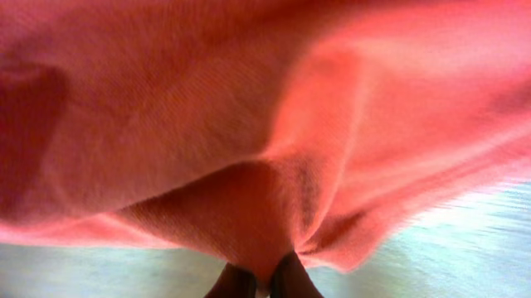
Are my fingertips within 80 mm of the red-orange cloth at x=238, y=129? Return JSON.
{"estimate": true}
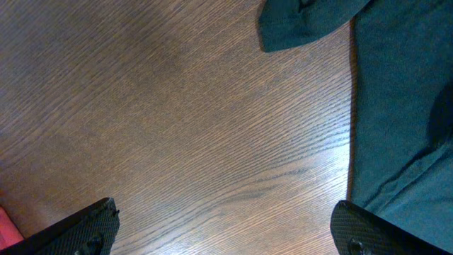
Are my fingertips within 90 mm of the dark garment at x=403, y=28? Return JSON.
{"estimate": false}
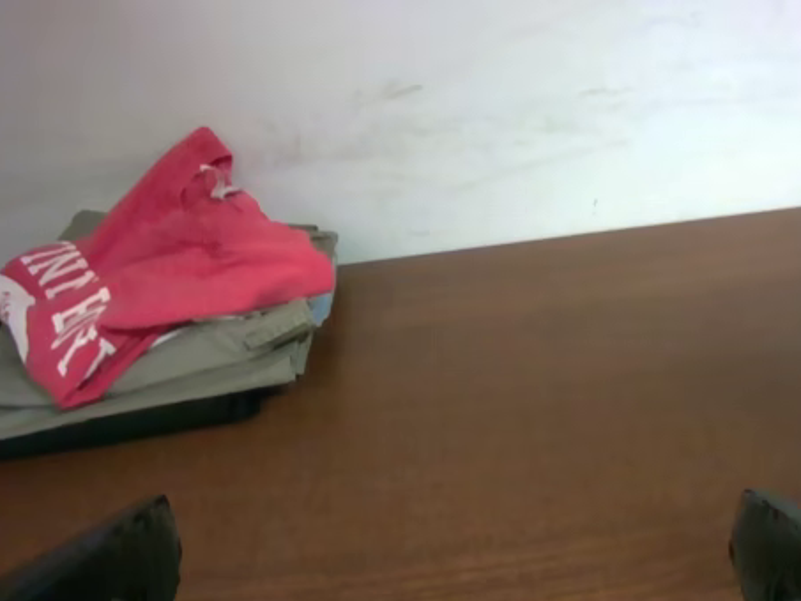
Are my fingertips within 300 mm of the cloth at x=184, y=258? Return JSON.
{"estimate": false}
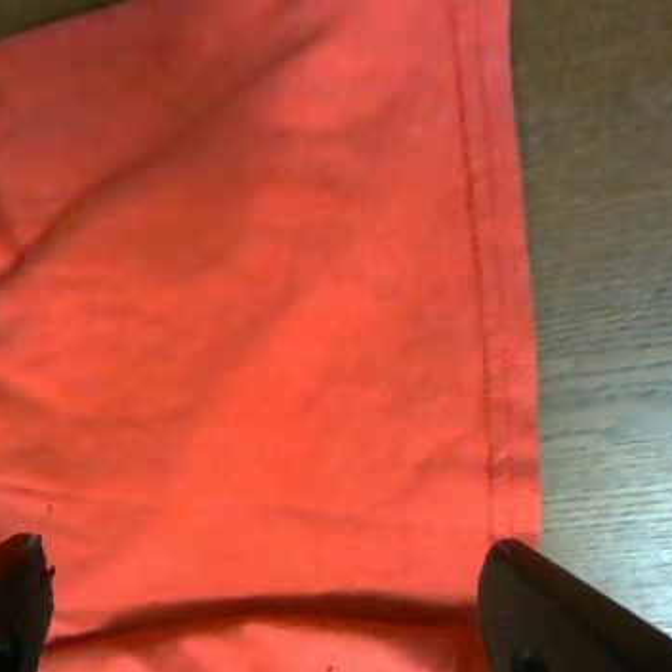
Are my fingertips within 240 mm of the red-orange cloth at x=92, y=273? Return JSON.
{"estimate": true}
